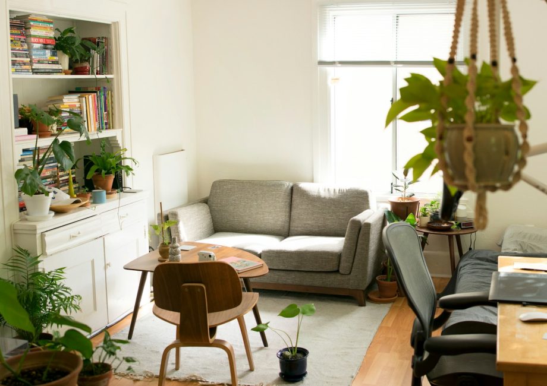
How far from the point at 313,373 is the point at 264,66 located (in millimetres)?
3171

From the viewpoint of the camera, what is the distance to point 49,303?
12.6 feet

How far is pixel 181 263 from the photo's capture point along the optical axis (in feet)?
10.9

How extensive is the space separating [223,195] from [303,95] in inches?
45.7

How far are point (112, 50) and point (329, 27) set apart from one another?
1939 mm

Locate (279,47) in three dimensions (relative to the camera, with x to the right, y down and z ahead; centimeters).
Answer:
(6, -133, 602)

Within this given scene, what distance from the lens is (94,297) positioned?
14.7 ft

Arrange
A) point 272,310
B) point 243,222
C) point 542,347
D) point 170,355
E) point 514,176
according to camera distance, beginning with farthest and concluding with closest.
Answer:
point 243,222 > point 272,310 > point 170,355 > point 542,347 > point 514,176

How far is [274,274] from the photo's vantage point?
5.21 m

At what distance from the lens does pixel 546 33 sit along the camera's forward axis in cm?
528

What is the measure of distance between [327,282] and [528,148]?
4063mm

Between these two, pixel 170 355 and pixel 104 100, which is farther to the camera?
pixel 104 100

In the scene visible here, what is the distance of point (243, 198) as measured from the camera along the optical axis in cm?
593

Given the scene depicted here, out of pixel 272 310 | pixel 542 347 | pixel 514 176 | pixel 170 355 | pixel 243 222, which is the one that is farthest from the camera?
pixel 243 222

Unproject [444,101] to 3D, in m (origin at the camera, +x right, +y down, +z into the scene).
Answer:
(0.28, -0.15, 1.08)

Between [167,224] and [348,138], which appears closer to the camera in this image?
[167,224]

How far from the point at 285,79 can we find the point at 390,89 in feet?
3.16

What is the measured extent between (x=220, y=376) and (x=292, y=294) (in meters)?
1.59

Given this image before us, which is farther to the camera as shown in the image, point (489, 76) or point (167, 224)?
point (167, 224)

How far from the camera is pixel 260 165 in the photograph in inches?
245

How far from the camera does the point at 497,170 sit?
41.4 inches

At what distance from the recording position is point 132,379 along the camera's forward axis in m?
3.87

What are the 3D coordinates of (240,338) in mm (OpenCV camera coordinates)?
(-222, 977, 4434)
